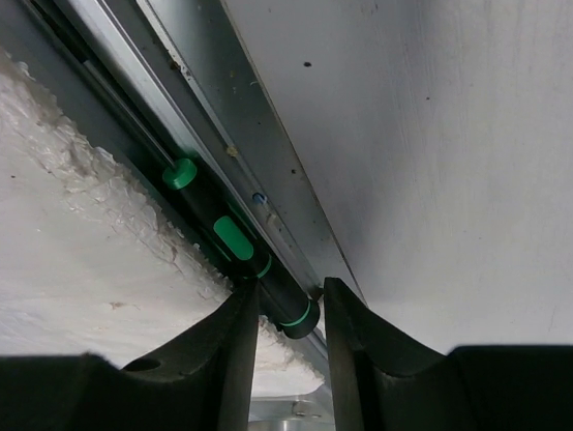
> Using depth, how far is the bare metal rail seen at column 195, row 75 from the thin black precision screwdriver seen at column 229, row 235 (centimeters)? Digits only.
5.1
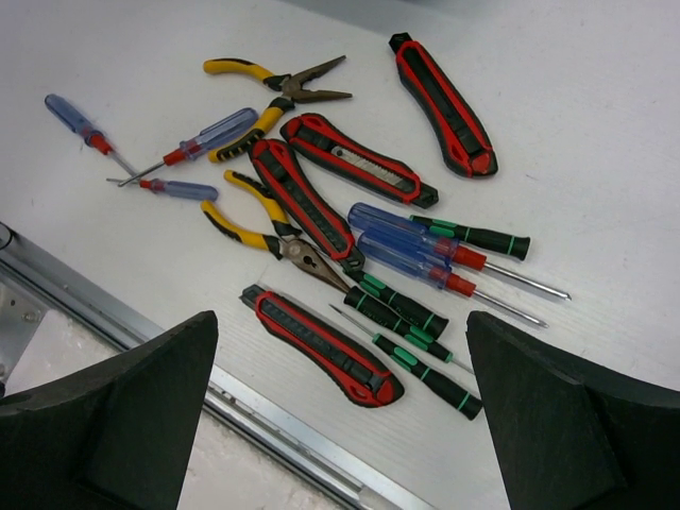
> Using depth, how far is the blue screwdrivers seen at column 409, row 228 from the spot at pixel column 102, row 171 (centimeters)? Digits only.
33.0
